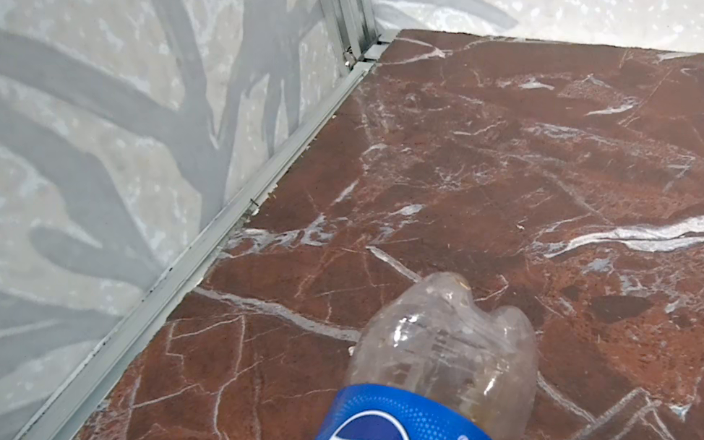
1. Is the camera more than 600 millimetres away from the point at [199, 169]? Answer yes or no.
no
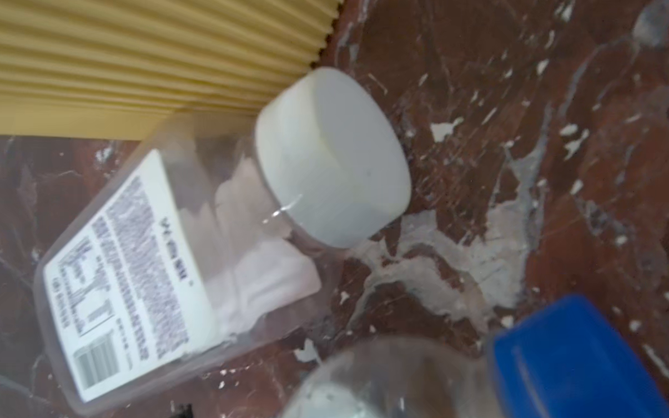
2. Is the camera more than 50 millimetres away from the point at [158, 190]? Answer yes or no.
yes
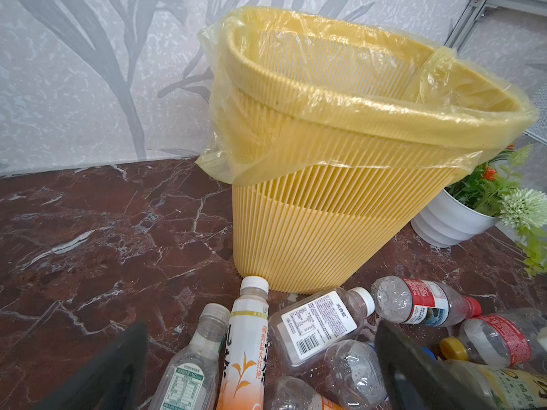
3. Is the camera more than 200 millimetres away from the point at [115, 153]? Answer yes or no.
yes
